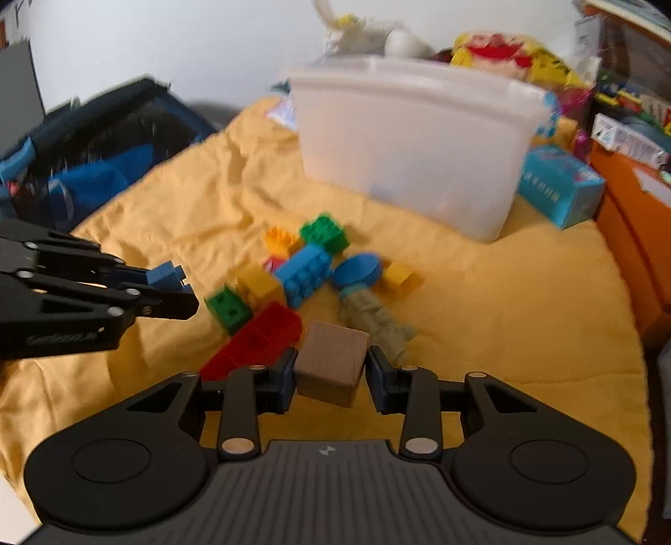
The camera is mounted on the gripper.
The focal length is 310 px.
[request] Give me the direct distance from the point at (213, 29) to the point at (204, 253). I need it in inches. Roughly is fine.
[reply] ~35 inches
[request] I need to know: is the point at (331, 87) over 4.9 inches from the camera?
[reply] Yep
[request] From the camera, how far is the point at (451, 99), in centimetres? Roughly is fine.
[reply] ~20 centimetres
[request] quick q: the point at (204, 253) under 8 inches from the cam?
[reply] Nope
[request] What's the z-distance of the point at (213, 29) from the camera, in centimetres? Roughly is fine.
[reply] ~68 centimetres
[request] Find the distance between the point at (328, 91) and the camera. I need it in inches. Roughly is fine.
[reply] ~10 inches
